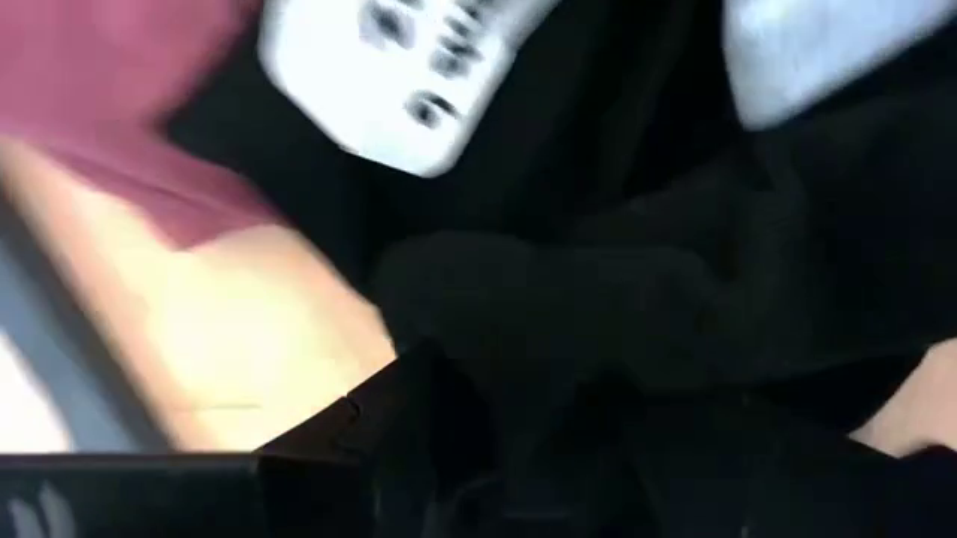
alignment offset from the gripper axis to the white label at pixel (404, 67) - left by 0.02 metres, up by 0.06 metres
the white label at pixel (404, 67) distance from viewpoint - 0.08 metres
